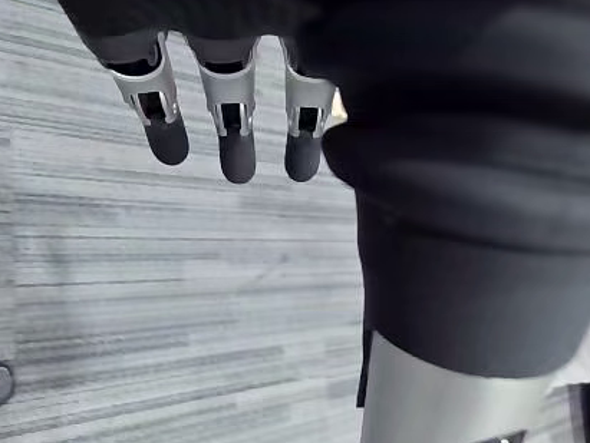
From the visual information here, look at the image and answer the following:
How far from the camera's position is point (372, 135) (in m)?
0.061

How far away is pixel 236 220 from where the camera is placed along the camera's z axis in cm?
65.8

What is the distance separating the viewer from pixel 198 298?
0.620m

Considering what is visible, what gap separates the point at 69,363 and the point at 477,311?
594mm

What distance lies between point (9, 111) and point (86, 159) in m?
0.100

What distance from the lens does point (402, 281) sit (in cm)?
6.9

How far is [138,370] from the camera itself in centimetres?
57.9

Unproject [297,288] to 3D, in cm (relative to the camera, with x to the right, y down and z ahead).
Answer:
(0.5, 10.9, 69.7)

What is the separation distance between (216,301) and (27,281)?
23.0 centimetres

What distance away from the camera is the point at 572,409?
46.49 inches

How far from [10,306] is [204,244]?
0.238m

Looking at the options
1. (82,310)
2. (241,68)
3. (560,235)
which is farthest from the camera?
(82,310)

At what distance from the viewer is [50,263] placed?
21.75 inches

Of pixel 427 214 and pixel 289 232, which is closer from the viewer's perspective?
pixel 427 214

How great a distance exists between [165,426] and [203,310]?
159 millimetres

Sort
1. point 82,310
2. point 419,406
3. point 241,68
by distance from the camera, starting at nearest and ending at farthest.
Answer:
point 419,406
point 241,68
point 82,310

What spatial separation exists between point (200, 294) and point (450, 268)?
0.589 metres

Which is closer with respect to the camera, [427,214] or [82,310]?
[427,214]

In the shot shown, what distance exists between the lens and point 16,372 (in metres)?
0.524

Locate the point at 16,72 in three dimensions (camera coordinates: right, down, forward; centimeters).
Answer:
(-34.6, -18.6, 56.9)

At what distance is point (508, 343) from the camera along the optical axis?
0.068 meters

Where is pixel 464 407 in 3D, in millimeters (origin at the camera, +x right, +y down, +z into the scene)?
(30, 33, 74)
